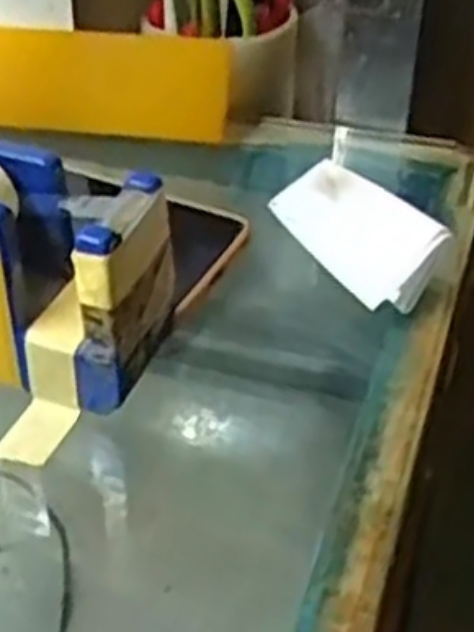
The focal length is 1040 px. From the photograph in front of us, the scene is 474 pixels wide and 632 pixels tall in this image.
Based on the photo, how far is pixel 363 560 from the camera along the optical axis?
0.340m

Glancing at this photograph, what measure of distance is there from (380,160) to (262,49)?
8.7 centimetres

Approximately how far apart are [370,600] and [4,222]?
170mm

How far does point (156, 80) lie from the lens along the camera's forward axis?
531 millimetres

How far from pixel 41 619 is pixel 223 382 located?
7.52 inches

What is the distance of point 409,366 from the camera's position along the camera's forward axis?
1.345ft

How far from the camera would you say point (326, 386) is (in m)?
0.639

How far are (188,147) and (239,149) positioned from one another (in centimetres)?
2.6

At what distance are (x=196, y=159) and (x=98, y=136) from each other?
0.052m

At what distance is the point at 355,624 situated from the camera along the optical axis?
320 millimetres

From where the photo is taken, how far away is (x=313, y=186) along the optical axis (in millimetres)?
440

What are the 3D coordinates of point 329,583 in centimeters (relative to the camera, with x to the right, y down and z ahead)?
(2.9, 8.5, 33.2)

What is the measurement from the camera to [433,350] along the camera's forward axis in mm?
412

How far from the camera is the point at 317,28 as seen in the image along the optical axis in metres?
0.589

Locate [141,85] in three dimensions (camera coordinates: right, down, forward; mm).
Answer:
(-49, -116, 530)

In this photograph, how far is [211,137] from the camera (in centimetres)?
53.4

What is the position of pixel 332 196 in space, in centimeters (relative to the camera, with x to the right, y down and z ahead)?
(3.8, -4.9, 43.8)

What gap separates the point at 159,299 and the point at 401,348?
10.4 cm
